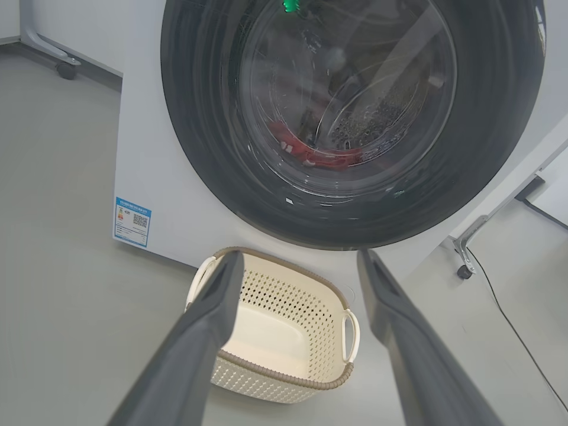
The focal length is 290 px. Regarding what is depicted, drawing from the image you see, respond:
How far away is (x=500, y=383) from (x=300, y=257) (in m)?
0.713

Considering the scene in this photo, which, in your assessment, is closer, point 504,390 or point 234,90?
point 234,90

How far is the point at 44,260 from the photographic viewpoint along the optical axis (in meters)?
0.505

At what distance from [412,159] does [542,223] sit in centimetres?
292.4

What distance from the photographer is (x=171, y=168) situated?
457 mm

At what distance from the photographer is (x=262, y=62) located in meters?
0.386

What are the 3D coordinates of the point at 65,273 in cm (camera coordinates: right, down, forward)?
(-37.5, 10.4, 50.3)

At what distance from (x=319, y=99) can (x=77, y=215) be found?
534 millimetres

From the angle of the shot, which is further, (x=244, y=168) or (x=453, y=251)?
(x=453, y=251)

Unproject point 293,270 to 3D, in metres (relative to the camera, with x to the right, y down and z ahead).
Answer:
(0.017, 0.109, 0.547)

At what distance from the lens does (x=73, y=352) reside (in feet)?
1.390

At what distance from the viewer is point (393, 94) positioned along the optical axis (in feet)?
1.315

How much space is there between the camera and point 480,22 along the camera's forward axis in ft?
0.987

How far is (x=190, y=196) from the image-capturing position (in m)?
0.485

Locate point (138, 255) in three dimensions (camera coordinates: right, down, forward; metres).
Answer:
(-0.290, 0.086, 0.585)

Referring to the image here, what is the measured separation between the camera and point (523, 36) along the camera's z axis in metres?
0.288

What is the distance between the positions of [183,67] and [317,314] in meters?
0.474

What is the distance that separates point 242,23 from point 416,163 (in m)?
0.299

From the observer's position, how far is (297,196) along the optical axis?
0.441m

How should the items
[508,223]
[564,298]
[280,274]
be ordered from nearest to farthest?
1. [280,274]
2. [564,298]
3. [508,223]

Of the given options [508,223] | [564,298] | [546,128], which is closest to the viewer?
[546,128]

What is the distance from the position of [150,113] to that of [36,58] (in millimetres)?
932

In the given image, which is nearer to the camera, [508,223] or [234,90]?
[234,90]
